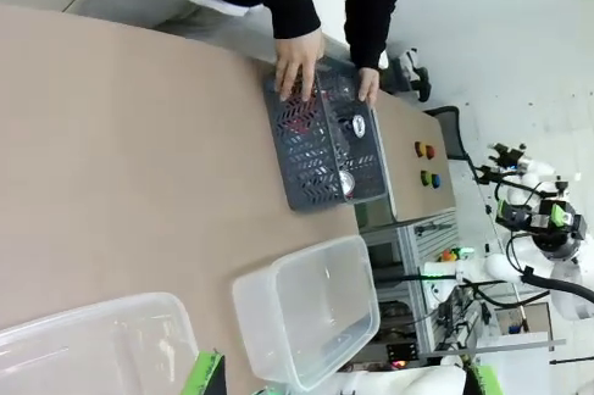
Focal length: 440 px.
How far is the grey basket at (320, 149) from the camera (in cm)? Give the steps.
Physical span ≈ 22.4 cm
Edge pixels: (314, 83), (339, 203)
Span in the image = √((339 − 314)² + (203 − 83)²) = 123 px
Distance = focal length × physical span ÷ span in the image = 440 × 22.4 ÷ 123 = 80.1 cm
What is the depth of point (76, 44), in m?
0.475
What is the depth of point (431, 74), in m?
3.475
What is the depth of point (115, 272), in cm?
51.3
